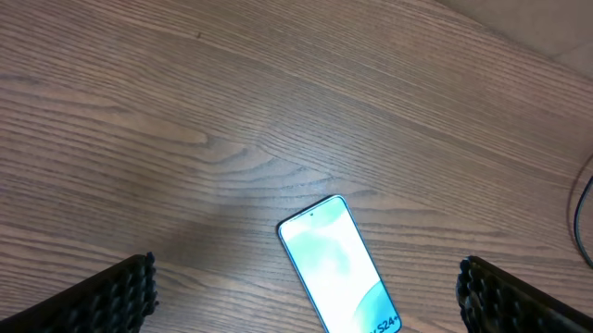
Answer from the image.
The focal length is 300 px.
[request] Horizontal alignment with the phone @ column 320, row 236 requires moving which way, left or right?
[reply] Right, that's it.
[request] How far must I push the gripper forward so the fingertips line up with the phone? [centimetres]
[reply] Roughly 16.6 cm ahead of the tips.
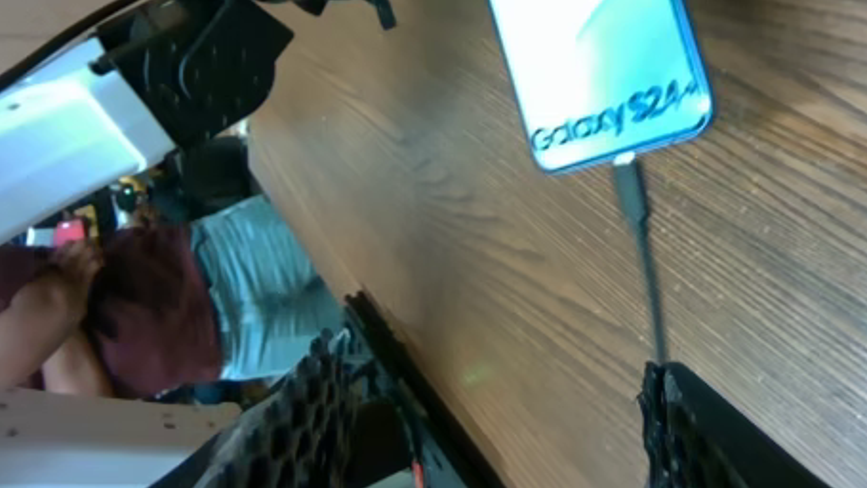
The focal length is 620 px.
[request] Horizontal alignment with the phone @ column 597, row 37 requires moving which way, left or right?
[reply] Right, that's it.
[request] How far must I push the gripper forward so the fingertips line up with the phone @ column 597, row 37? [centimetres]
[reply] Roughly 13.3 cm ahead of the tips.
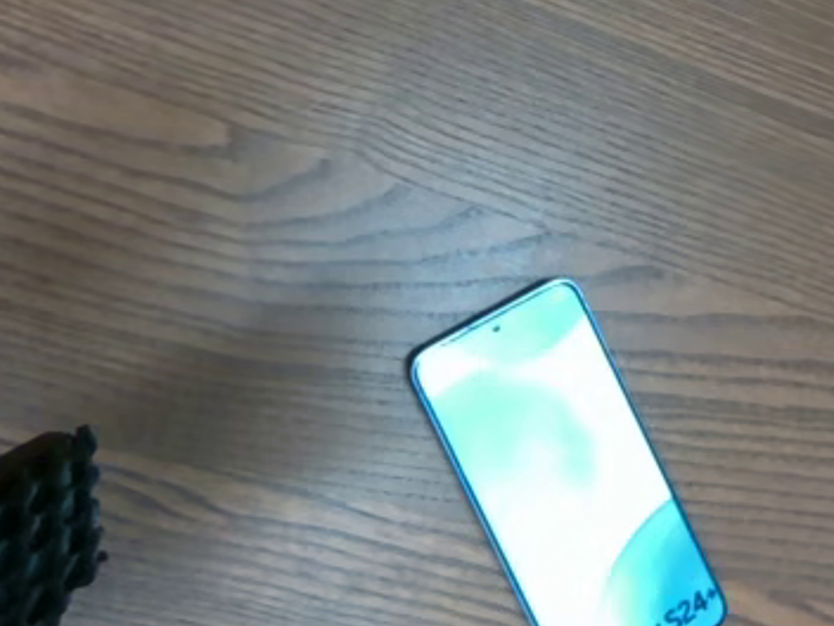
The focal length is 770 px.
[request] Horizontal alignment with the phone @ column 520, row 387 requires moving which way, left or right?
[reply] Right, that's it.
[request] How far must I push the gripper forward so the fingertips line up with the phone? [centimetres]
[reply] Roughly 16.6 cm ahead of the tips.
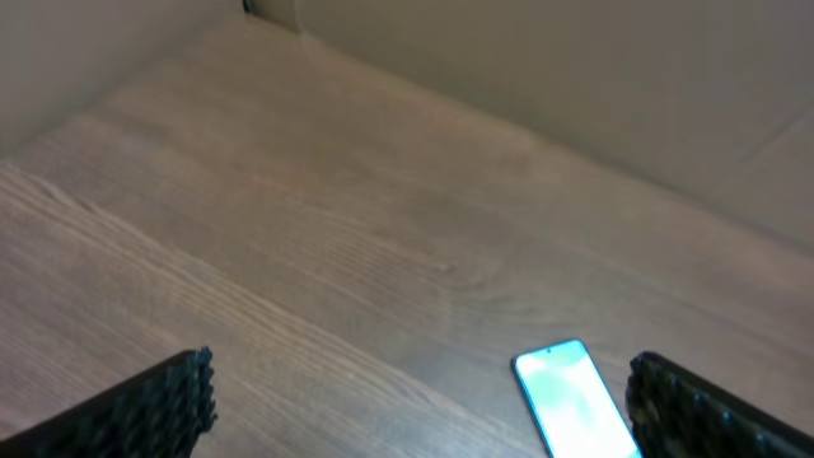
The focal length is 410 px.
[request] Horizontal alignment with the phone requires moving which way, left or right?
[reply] Right, that's it.
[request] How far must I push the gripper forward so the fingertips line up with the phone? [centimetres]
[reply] Roughly 17.4 cm ahead of the tips.
